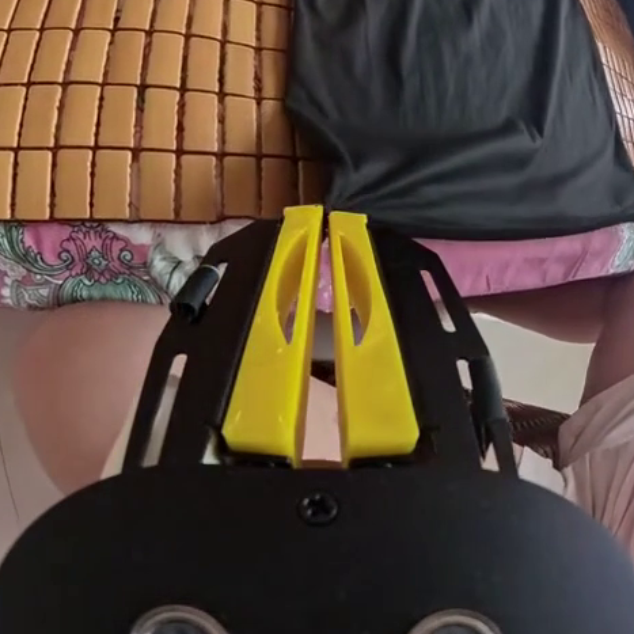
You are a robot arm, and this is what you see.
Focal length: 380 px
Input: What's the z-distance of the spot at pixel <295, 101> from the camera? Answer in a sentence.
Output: The spot at pixel <295, 101> sits about 214 millimeters away.
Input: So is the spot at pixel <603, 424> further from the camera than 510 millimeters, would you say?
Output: Nope.
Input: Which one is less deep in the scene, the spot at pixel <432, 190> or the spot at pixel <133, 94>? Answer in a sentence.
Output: The spot at pixel <133, 94> is closest.
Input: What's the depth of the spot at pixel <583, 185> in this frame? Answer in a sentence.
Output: I'd estimate 346 millimeters.
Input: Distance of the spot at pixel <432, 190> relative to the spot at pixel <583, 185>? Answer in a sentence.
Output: The distance is about 235 millimeters.
